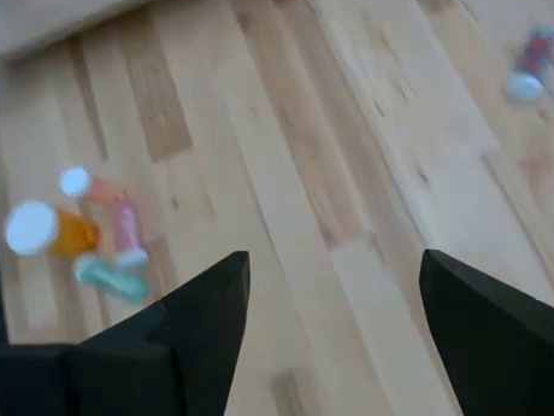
Question: What's the grasp width for the bottle at <42, 228>? Roughly is fine. Spell it out.
Answer: four centimetres

